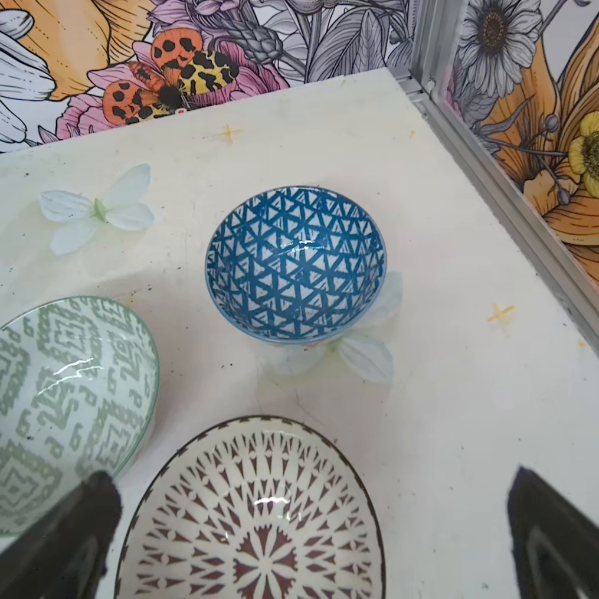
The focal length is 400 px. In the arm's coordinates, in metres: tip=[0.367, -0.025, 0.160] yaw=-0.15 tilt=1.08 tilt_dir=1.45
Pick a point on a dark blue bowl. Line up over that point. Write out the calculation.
Dark blue bowl: at (295, 268)
Where the gripper would land: (326, 527)
Offset right in the picture ≈ -0.021 m
Offset up in the picture ≈ 0.158 m
Picture right, in the arm's axes = (cos(yaw), sin(yaw)) = (cos(-0.15), sin(-0.15)) = (0.989, -0.149)
Picture up, in the arm's axes = (-sin(yaw), cos(yaw)) = (0.149, 0.989)
Move = offset right × picture right + offset up × picture up = -0.021 × (0.989, -0.149) + 0.158 × (0.149, 0.989) = (0.003, 0.159) m
Target = tip + move = (0.367, -0.025) + (0.003, 0.159) = (0.370, 0.134) m
Length of the move = √(0.003² + 0.159²) = 0.159 m
Lined up to begin with (within 0.02 m)? 0.159 ≥ 0.02, so no
